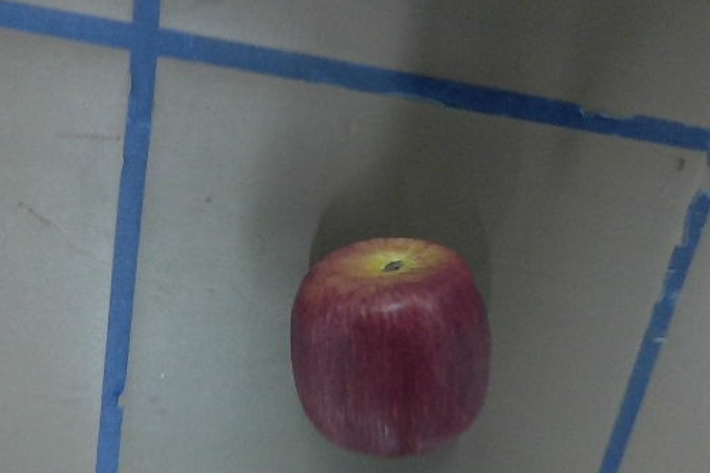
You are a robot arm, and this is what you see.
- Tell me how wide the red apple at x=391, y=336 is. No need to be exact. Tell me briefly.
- The breadth of the red apple at x=391, y=336 is about 72 millimetres.
